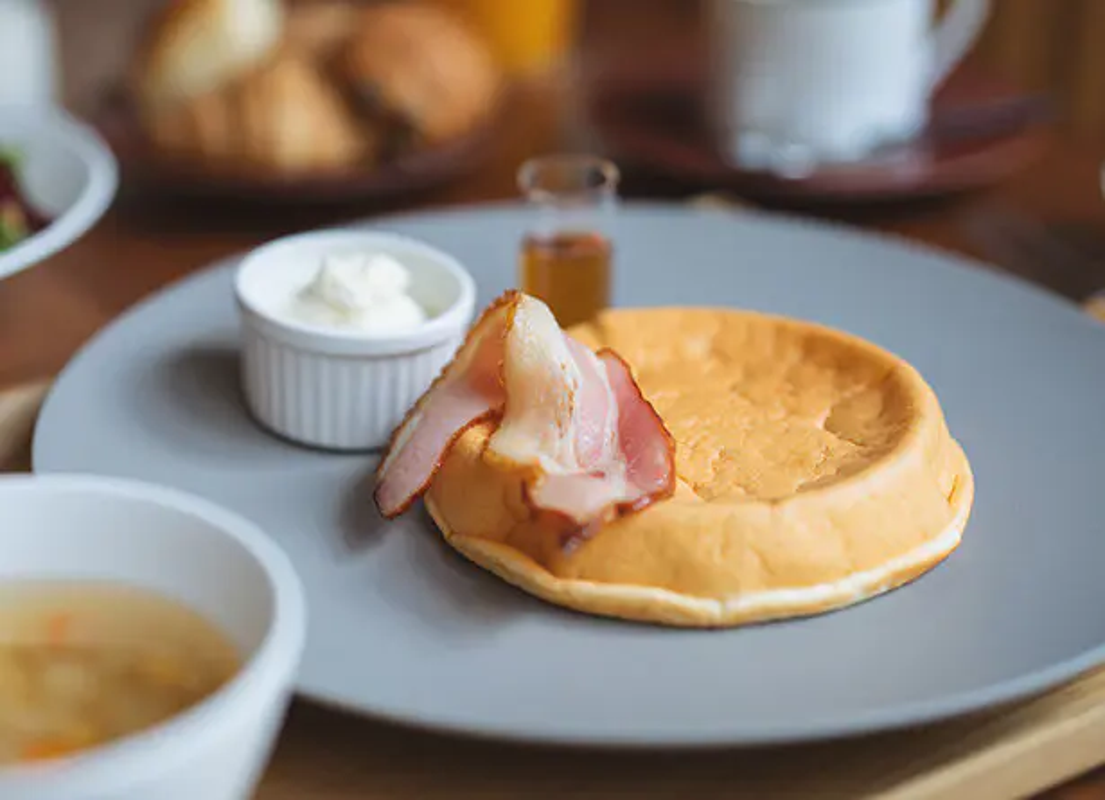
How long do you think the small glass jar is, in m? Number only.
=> 0.053
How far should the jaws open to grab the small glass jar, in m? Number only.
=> 0.027
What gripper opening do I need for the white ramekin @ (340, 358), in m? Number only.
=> 0.068
